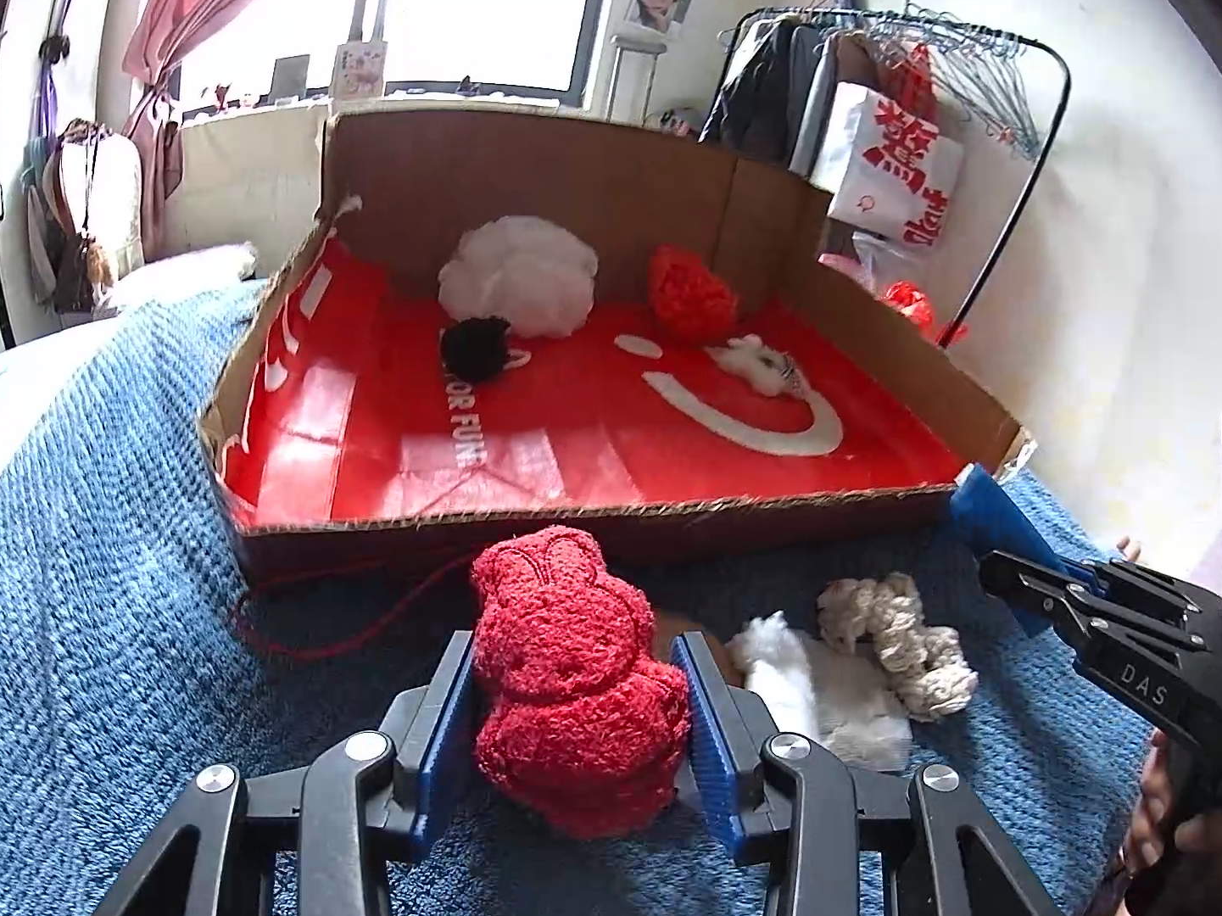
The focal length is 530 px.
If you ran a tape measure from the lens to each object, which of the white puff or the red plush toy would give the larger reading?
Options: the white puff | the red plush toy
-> the white puff
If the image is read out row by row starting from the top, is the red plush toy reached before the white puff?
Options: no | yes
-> no
